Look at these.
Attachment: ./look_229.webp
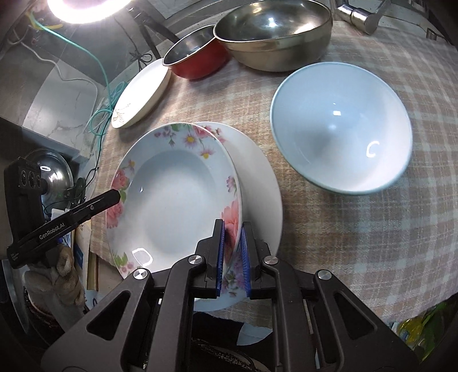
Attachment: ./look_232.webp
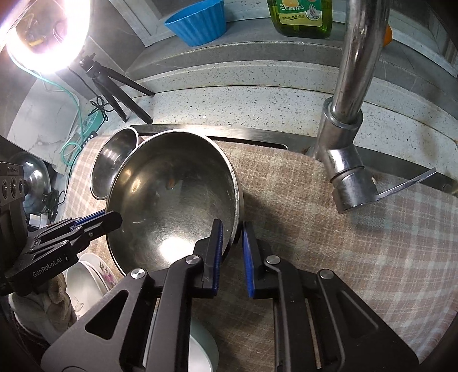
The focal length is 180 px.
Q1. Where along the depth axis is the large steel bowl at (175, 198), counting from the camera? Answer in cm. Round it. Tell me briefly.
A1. 17 centimeters from the camera.

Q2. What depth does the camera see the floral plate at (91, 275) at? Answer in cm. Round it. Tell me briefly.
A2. Around 16 centimeters.

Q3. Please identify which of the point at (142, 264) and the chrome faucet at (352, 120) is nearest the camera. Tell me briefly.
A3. Should be the chrome faucet at (352, 120).

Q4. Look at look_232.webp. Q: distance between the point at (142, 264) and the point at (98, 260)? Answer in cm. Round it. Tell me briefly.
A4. I'd say 13 centimeters.

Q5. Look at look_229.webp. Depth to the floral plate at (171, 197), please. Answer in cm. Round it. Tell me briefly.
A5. The floral plate at (171, 197) sits about 18 centimeters away.

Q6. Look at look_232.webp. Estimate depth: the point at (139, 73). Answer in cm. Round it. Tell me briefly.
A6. Roughly 32 centimeters from the viewpoint.

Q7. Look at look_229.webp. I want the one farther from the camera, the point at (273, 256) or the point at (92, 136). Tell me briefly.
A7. The farther one is the point at (92, 136).

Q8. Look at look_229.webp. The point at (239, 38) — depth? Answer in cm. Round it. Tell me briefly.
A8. Its depth is about 17 centimeters.

